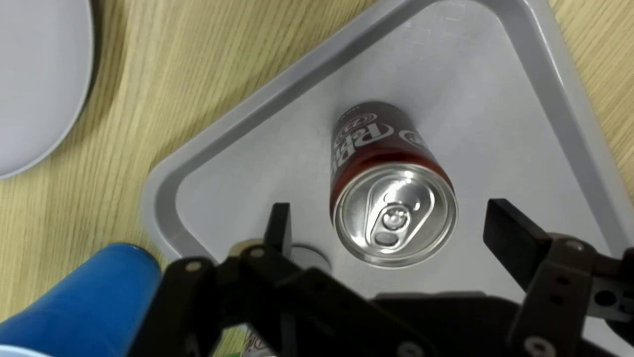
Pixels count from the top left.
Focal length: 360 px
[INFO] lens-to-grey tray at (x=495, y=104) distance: 24 cm.
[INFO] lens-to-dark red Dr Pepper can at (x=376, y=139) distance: 17 cm.
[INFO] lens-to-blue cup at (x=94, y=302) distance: 24 cm.
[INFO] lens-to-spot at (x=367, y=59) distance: 23 cm.
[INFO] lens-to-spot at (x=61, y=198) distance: 29 cm.
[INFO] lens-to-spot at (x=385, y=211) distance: 16 cm.
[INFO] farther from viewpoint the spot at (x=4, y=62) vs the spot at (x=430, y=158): The spot at (x=4, y=62).
